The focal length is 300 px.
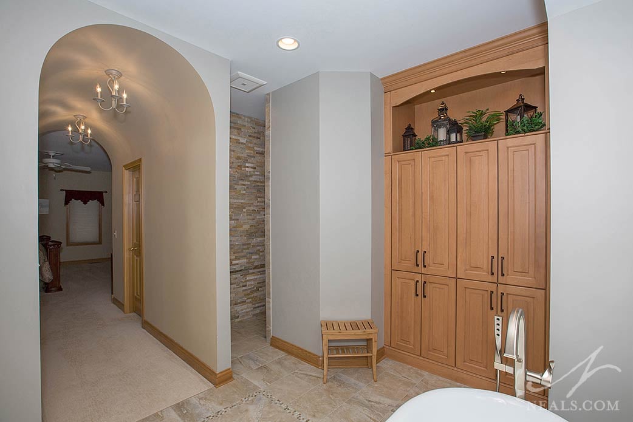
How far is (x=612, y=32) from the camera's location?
5.45ft

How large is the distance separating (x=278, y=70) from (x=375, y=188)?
1478 mm

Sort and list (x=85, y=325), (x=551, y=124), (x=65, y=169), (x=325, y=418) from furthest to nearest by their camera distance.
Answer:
(x=65, y=169) > (x=85, y=325) > (x=325, y=418) > (x=551, y=124)

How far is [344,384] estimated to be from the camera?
260cm

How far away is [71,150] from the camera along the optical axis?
6.44m

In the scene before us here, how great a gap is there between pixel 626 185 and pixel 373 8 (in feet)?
5.90

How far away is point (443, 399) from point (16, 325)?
2.23 m

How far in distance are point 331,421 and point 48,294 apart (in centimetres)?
621

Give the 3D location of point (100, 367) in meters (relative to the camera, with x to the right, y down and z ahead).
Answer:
(-2.08, 1.50, 2.91)

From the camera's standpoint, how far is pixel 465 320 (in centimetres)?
263

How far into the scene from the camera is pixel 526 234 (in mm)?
2357

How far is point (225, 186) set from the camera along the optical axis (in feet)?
8.75

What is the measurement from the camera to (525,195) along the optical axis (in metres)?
2.36

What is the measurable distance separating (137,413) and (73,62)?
2.84 m

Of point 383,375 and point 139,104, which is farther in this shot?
point 139,104

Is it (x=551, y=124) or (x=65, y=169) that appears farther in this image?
(x=65, y=169)

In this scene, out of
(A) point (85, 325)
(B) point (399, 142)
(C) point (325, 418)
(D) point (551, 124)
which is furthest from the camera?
(A) point (85, 325)

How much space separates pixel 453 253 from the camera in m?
2.70

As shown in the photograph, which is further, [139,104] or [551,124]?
[139,104]

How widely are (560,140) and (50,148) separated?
27.7 feet

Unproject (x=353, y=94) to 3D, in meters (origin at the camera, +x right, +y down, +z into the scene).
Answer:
(0.36, -1.13, 2.93)

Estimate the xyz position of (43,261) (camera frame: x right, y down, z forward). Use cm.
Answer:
(-500, 92, 552)

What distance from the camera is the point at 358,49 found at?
8.30 feet
